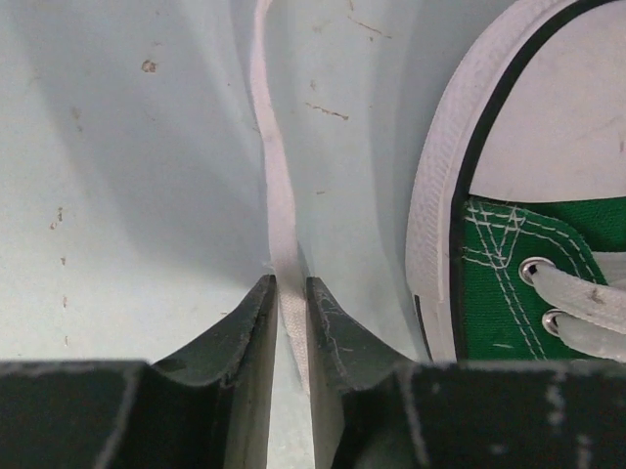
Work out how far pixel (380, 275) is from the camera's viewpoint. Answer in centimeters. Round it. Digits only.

16

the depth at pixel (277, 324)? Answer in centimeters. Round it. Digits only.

15

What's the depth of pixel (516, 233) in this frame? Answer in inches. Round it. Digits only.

5

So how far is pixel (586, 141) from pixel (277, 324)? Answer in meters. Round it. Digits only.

0.11

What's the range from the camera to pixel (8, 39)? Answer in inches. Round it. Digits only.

5

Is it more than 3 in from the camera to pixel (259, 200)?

Yes

